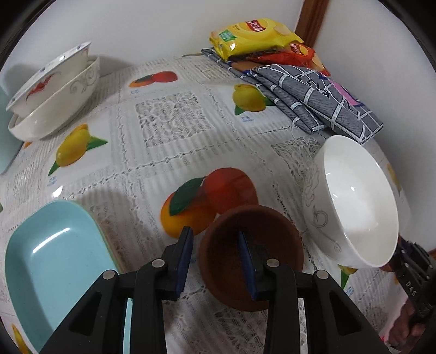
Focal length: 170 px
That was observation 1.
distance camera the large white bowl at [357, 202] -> 14.6 centimeters
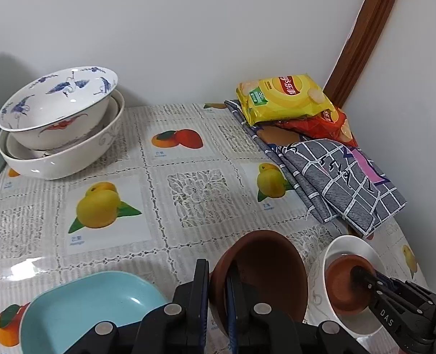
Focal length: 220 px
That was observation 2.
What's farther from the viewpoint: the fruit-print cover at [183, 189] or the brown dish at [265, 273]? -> the fruit-print cover
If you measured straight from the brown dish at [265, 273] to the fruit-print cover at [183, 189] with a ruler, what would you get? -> 18.3 centimeters
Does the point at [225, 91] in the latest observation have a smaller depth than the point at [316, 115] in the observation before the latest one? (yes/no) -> no
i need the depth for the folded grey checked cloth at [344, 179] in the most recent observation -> 35.2 centimeters
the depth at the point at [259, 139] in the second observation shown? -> 39.9 centimeters
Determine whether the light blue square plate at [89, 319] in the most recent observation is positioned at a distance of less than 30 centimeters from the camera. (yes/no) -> yes
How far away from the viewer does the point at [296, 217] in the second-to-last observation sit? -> 14.2 centimeters
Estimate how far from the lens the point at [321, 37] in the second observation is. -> 44.8 centimeters
